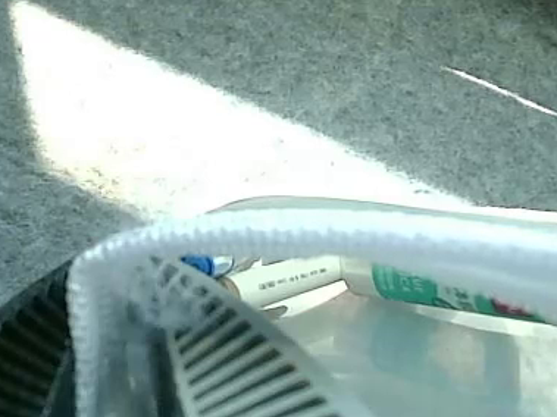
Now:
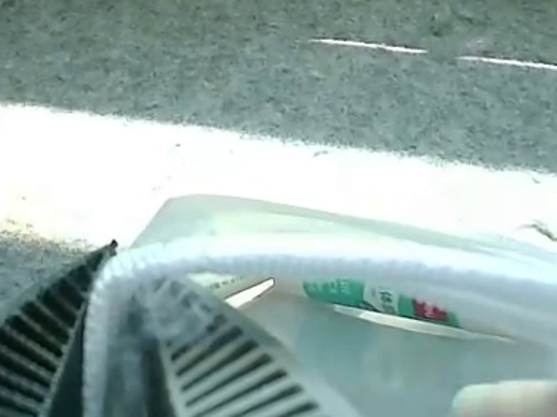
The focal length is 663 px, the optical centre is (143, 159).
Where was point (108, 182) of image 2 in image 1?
[201, 159]
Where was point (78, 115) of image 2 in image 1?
[189, 79]
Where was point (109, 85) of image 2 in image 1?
[227, 56]
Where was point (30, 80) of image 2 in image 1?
[148, 26]
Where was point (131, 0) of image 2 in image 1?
out of view
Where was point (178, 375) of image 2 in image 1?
on the gripper
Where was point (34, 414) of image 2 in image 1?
on the gripper
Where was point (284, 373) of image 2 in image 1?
on the gripper
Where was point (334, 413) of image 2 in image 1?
on the gripper
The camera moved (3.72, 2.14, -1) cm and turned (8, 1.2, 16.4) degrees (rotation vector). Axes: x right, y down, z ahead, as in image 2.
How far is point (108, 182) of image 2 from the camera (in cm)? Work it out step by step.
Same point in image 1: (201, 159)
Lens distortion: small
Without the rotation = (201, 159) rotated by (-8, -1.2, -16.4) degrees = (198, 236)
Shift in x = 198 - 108 = 90 px
Pixels from centre = 198 - 143 = 55 px
Depth = (focal length * move right - pixels from centre * move ahead) / shift = (663 * 3.72 - 55 * (-1)) / 90 = (2466.36 - (-55)) / 90 = 2521.36 / 90 = 28.0 cm
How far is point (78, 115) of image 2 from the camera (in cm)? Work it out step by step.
Same point in image 1: (189, 79)
Lens distortion: small
Without the rotation = (189, 79) rotated by (-8, -1.2, -16.4) degrees = (164, 163)
Shift in x = 164 - 78 = 86 px
Pixels from centre = 164 - 143 = 21 px
Depth = (focal length * move right - pixels from centre * move ahead) / shift = (663 * 3.72 - 21 * (-1)) / 86 = (2466.36 - (-21)) / 86 = 2487.36 / 86 = 28.9 cm
